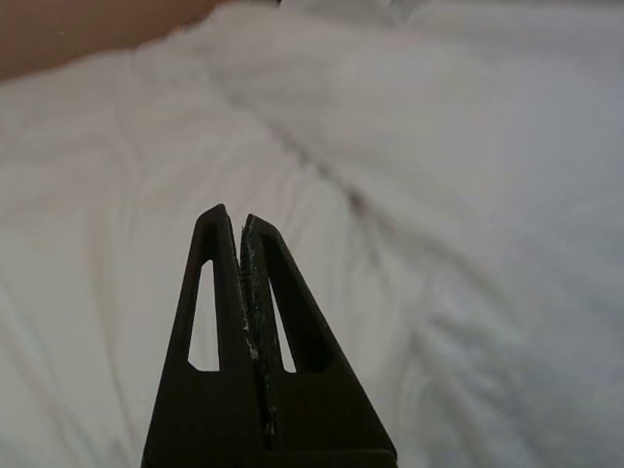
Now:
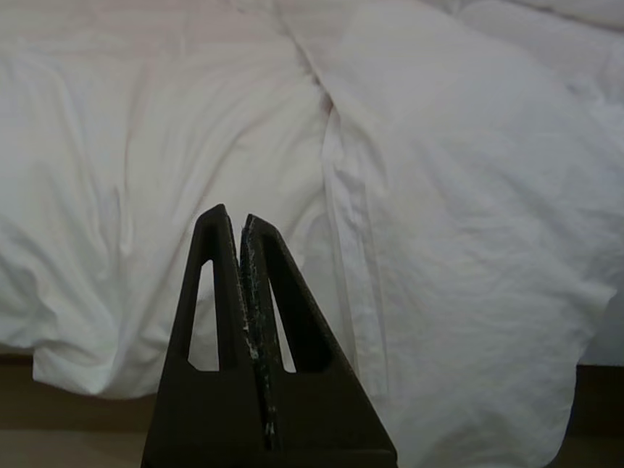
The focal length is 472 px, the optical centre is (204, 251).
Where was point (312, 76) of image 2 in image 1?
[313, 165]
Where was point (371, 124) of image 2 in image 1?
[448, 230]
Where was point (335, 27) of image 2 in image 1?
[318, 94]
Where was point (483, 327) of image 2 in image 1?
out of view
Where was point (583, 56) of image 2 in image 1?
[586, 43]
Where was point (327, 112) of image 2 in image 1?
[360, 215]
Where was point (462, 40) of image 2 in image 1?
[490, 73]
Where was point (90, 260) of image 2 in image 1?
out of view
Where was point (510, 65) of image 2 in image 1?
[576, 91]
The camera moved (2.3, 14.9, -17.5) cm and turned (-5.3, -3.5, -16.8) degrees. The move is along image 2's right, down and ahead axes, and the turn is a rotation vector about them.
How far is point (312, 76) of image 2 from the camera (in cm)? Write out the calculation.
Same point in image 1: (313, 165)
Lens distortion: small
With the camera's turn undone = (313, 165) rotated by (5.3, 3.5, 16.8) degrees = (373, 159)
Parallax in y = 159 - 76 = 83 px
Pixels from centre = 159 - 251 = -92 px
Depth = (focal length * move down - pixels from centre * move ahead) / parallax = (472 * 14.9 - (-92) * (-17.5)) / 83 = (7032.8 - 1610) / 83 = 5422.8 / 83 = 65.3 cm
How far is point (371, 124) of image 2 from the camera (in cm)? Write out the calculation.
Same point in image 1: (448, 230)
Lens distortion: small
With the camera's turn undone = (448, 230) rotated by (5.3, 3.5, 16.8) degrees = (488, 264)
Parallax in y = 264 - 124 = 140 px
Pixels from centre = 264 - 251 = 13 px
Depth = (focal length * move down - pixels from centre * move ahead) / parallax = (472 * 14.9 - 13 * (-17.5)) / 140 = (7032.8 - (-227.5)) / 140 = 7260.3 / 140 = 51.9 cm
